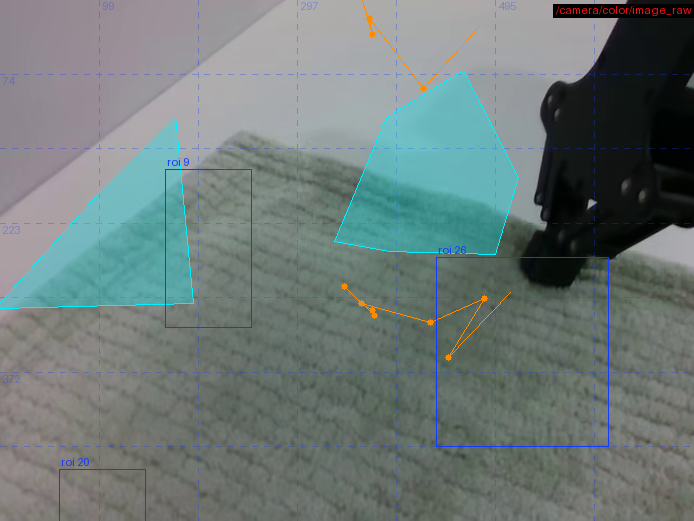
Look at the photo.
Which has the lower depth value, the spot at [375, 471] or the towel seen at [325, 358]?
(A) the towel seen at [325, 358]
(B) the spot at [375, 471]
(B) the spot at [375, 471]
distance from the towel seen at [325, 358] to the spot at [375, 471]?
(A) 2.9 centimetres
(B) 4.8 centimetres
(B) 4.8 centimetres
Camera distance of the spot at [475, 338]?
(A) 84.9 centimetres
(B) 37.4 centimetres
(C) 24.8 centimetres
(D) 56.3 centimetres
(C) 24.8 centimetres
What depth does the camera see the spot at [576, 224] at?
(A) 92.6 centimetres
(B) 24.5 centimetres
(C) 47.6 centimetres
(B) 24.5 centimetres
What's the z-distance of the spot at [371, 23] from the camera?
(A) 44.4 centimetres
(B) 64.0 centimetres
(A) 44.4 centimetres
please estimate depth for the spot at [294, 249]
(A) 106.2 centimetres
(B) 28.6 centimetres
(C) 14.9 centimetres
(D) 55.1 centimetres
(B) 28.6 centimetres
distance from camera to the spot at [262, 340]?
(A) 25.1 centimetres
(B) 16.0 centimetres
(A) 25.1 centimetres
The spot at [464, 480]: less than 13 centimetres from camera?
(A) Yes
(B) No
(B) No
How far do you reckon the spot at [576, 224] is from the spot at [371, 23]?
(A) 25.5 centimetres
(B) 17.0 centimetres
(A) 25.5 centimetres
